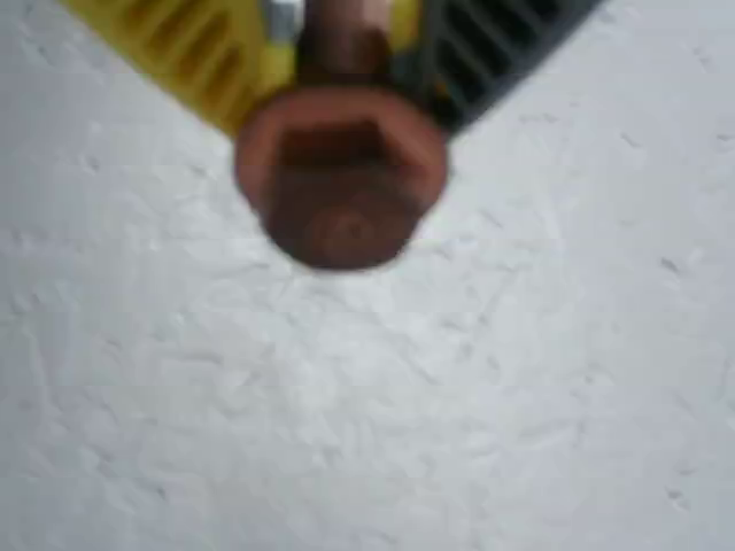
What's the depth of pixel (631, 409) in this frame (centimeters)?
24.0 centimeters

